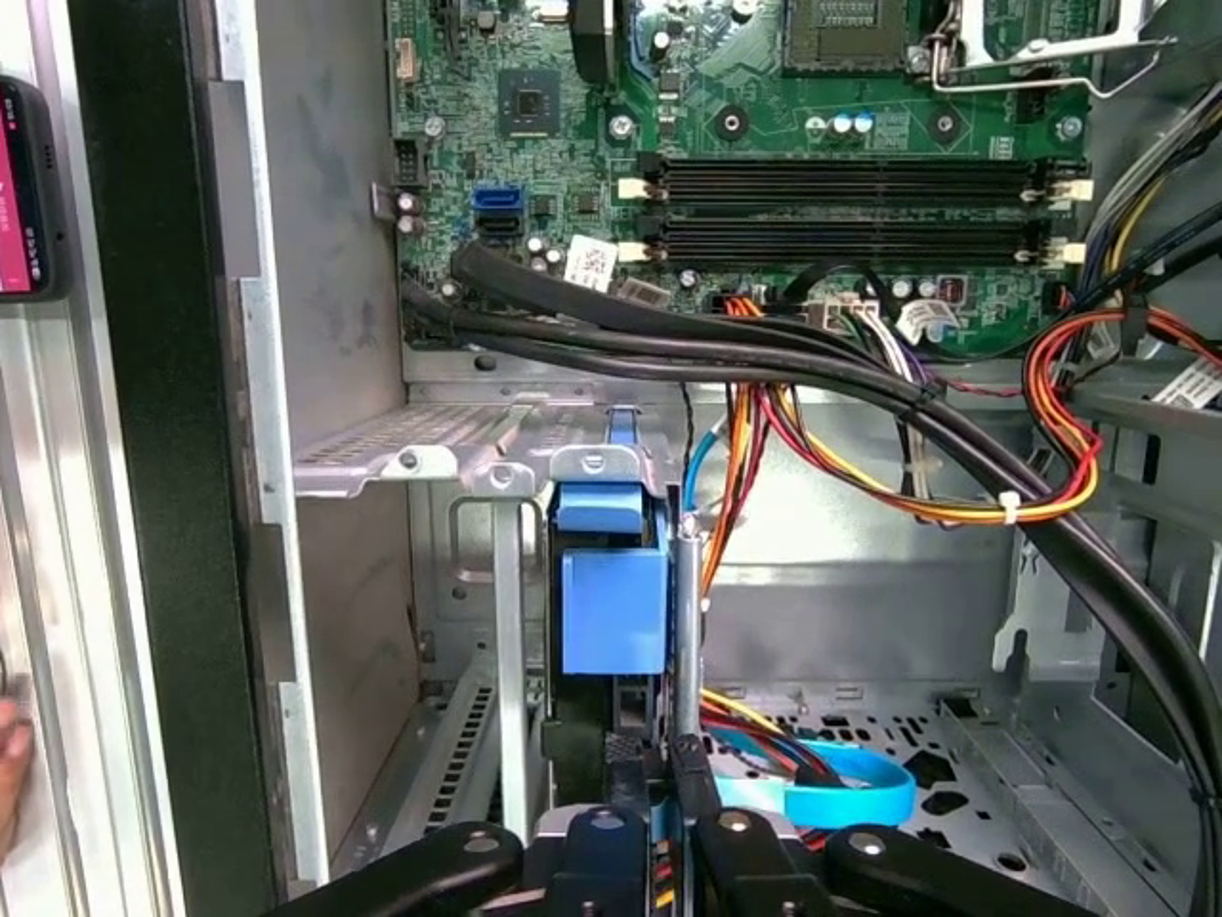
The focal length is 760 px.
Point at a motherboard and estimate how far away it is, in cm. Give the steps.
Pixel: (669, 153)
Edge pixels: (396, 177), (1087, 177)
Size in the image = 1087 − 396 = 691 px
Actual size ≈ 23.8 cm
Distance from the camera = focal length × actual size / size in the image = 760 × 23.8 / 691 = 26.2 cm
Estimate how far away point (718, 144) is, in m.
0.267
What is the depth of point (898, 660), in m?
0.323
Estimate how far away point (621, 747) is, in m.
0.161
